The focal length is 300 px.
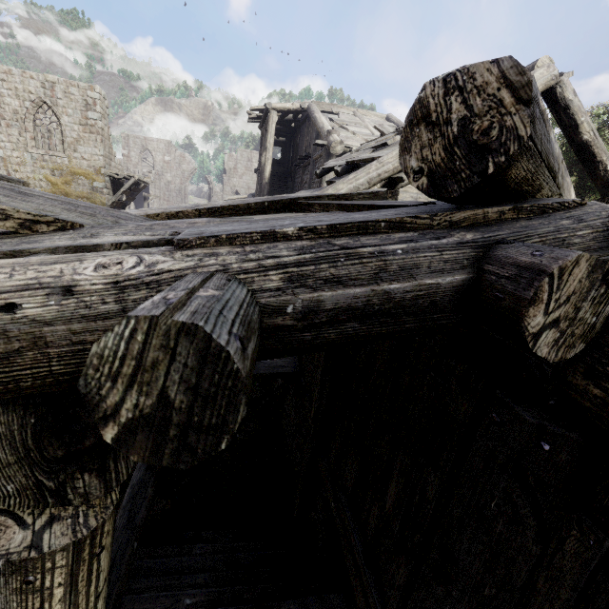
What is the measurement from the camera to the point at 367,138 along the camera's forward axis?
13.8m

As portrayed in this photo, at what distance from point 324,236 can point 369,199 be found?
174 centimetres

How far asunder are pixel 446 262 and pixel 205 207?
1952 mm

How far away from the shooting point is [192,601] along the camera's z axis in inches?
116

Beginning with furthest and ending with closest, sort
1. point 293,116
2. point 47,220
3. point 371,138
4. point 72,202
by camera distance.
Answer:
point 293,116, point 371,138, point 72,202, point 47,220

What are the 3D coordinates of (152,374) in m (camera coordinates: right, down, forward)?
(-0.28, 0.13, 0.56)

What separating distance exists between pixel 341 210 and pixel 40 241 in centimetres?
167

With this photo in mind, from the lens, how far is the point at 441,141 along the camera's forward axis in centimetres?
112

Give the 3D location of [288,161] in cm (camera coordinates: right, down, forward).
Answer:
(-112, -1017, 2162)

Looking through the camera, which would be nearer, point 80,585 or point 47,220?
point 80,585

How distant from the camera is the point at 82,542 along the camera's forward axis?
113cm

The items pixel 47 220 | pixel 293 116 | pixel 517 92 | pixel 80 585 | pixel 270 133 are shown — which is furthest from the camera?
pixel 293 116

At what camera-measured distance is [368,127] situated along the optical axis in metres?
15.3

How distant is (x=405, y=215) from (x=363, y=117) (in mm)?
18236

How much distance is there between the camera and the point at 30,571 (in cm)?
106

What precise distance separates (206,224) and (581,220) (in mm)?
1773

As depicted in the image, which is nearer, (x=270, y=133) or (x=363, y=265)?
(x=363, y=265)

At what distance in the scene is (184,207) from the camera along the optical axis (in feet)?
8.42

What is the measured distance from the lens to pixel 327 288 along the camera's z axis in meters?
0.97

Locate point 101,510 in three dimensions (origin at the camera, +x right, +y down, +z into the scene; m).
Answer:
(-0.81, 0.83, 1.22)

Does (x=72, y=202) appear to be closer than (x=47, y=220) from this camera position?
No

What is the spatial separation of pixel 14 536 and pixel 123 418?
1071mm

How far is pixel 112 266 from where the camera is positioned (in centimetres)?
93
